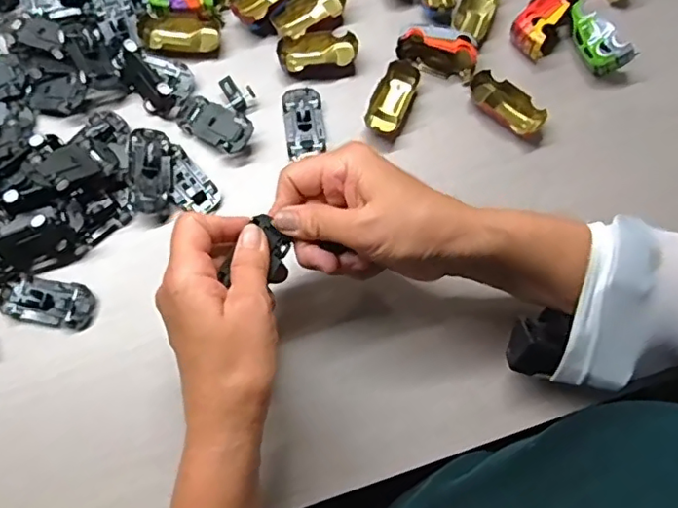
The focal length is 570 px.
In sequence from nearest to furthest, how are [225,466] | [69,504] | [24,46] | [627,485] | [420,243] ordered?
[627,485]
[225,466]
[420,243]
[69,504]
[24,46]

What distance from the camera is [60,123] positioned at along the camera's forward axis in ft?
1.50

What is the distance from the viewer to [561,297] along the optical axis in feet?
1.14

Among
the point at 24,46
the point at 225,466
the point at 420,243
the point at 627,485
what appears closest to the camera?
the point at 627,485

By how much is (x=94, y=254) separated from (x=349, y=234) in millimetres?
210

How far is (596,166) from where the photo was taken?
1.499ft

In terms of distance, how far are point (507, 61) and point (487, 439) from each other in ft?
1.00

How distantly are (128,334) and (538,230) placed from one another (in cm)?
28.7

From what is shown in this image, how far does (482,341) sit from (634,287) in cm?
11.2

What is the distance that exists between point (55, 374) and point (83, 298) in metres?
0.06

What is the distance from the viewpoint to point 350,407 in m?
0.39

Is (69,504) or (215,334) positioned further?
(69,504)

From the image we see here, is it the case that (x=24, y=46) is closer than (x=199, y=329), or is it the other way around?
(x=199, y=329)

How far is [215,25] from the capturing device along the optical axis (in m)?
0.47

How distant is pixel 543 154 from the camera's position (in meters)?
0.46

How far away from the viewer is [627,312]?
1.101ft

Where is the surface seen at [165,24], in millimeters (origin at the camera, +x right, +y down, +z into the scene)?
(-145, -191, 476)

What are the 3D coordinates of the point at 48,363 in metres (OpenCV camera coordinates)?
(-0.203, 0.076, 0.398)

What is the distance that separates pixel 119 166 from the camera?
16.81 inches

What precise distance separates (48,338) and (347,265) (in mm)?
220

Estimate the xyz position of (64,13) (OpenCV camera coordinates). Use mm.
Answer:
(-224, -197, 466)

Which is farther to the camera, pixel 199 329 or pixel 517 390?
pixel 517 390

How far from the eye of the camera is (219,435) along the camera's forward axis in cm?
29.1
